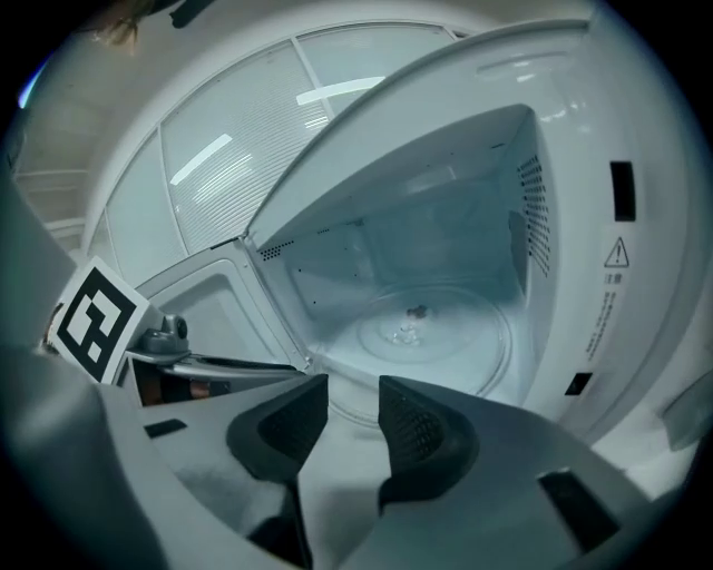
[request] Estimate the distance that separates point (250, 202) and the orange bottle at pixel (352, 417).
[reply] I don't see the orange bottle anywhere in the frame.
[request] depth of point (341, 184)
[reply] It's 92 mm away.
